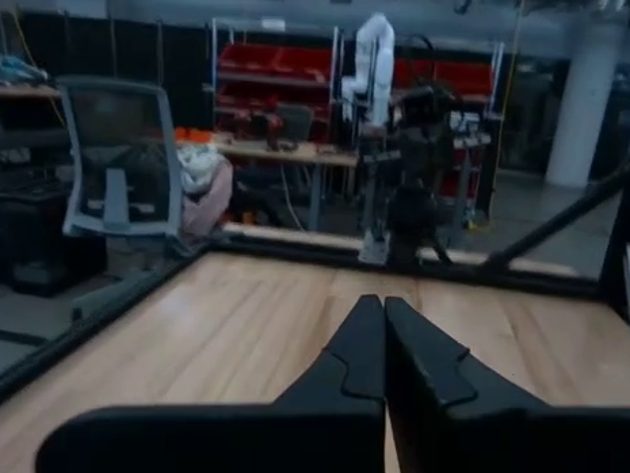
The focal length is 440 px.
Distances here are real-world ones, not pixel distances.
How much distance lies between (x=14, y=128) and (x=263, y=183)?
175.1 cm

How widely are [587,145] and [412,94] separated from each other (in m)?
4.997

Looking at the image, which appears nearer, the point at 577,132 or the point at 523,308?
the point at 523,308

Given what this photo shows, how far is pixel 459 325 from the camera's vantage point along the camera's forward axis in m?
0.612

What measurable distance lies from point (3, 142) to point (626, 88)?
568.4 cm

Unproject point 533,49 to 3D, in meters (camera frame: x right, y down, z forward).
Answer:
(2.338, -2.006, 4.520)

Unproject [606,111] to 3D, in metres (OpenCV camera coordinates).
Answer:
(3.234, -1.388, 4.598)

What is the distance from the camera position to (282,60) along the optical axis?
142.90 inches

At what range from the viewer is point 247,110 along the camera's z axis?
363.0 cm

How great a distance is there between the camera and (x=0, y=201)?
2.359 m

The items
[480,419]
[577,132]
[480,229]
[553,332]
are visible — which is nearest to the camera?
[480,419]

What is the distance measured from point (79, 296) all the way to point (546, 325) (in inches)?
97.53

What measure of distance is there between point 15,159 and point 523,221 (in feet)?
14.010

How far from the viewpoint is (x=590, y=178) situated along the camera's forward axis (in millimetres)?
4786

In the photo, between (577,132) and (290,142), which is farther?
(577,132)

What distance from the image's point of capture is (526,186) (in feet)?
16.799

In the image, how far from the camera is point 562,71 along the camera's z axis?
4.513 metres

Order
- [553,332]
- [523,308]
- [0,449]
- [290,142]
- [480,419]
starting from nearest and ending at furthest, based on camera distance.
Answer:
[480,419] < [0,449] < [553,332] < [523,308] < [290,142]

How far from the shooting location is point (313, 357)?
0.522 m

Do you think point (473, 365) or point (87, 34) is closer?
point (473, 365)

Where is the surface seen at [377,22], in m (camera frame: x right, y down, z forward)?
(0.345, -1.175, 2.398)

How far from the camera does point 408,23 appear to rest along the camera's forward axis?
173.16 inches

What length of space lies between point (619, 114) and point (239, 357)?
18.055 ft
